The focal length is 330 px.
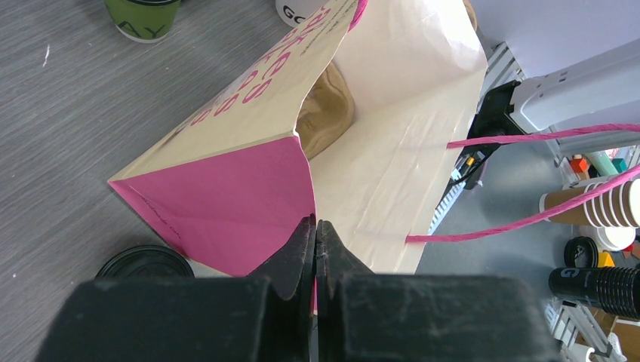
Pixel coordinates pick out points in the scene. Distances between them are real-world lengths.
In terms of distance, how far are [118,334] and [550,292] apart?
0.877m

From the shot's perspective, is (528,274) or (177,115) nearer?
(177,115)

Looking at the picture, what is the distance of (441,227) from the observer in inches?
22.42

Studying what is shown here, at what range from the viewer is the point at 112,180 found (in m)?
0.336

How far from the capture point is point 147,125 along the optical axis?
0.373 m

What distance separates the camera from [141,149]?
366 mm

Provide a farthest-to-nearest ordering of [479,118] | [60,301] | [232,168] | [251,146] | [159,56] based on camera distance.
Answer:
1. [479,118]
2. [159,56]
3. [60,301]
4. [232,168]
5. [251,146]

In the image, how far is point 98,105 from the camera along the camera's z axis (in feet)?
1.155

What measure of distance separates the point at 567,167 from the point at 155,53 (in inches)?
35.25

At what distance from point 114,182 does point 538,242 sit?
0.787 meters

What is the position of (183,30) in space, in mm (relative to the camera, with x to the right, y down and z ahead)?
(-170, -190, 403)

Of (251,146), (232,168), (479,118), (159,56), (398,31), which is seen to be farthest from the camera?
(479,118)

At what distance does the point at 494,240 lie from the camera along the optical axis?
0.631 meters

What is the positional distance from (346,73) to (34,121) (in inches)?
12.56

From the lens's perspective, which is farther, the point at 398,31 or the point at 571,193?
the point at 571,193

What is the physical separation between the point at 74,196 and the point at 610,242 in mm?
993

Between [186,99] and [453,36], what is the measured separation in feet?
0.992

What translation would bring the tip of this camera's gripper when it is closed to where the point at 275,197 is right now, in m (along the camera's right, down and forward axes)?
(-0.018, -0.011, 0.002)

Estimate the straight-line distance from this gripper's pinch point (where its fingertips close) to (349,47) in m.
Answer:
0.225

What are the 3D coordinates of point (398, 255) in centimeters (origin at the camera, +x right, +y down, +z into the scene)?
(4.9, 4.5, 20.3)

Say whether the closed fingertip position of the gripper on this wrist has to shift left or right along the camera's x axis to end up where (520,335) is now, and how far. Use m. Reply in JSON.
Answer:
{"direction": "right", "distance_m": 0.021}

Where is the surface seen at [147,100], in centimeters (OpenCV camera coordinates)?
(-19.9, -9.6, 37.5)

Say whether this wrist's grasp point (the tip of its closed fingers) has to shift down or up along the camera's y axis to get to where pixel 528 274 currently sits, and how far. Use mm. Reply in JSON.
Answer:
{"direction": "down", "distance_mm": 171}

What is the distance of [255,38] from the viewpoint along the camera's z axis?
447mm

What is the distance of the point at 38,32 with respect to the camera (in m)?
0.334

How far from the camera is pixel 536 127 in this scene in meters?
0.444
